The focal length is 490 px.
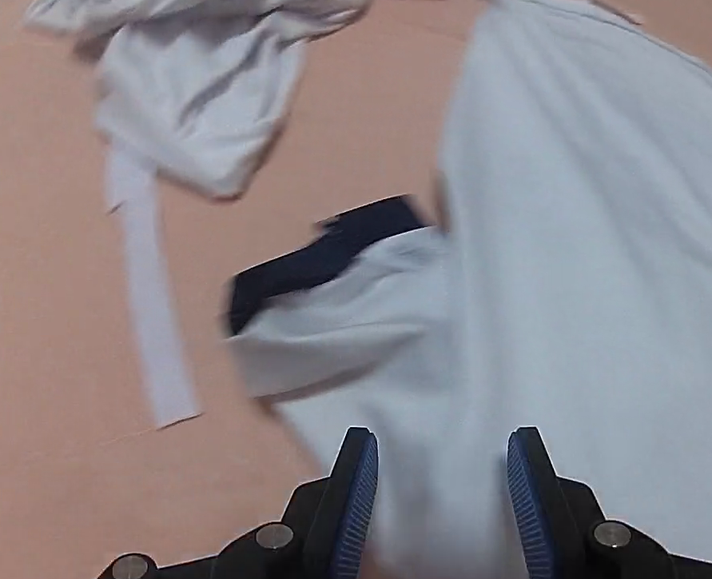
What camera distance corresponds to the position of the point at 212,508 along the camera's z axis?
136 millimetres

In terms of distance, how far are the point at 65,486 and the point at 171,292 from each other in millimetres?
79

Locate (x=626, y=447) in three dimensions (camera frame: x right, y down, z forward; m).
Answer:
(0.093, 0.055, 0.147)

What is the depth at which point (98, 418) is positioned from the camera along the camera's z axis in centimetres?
14.6

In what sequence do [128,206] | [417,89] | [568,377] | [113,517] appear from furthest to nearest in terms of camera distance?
[417,89] → [128,206] → [568,377] → [113,517]

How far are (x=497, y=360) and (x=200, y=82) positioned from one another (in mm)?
182

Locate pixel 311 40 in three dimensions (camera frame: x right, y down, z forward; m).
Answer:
(-0.029, -0.139, 0.251)

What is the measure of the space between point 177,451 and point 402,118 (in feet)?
0.565

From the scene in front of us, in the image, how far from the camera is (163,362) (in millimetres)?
158

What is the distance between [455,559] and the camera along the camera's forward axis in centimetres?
13.0

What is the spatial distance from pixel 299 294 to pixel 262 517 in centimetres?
7.1

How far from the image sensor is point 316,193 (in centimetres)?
19.8

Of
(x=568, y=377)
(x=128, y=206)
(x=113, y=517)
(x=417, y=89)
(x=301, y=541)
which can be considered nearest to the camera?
(x=301, y=541)

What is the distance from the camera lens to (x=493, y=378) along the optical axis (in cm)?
15.4

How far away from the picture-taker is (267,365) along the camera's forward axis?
14.7 cm

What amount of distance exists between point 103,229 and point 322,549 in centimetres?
16.1

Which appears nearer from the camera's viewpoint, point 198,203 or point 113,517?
point 113,517

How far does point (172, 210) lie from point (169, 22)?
12.1cm

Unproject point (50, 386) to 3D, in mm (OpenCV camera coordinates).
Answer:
(-110, 32, 149)

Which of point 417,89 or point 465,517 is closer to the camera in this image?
point 465,517

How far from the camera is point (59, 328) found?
0.525 ft

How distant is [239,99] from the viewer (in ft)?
0.707

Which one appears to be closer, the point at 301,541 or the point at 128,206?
the point at 301,541
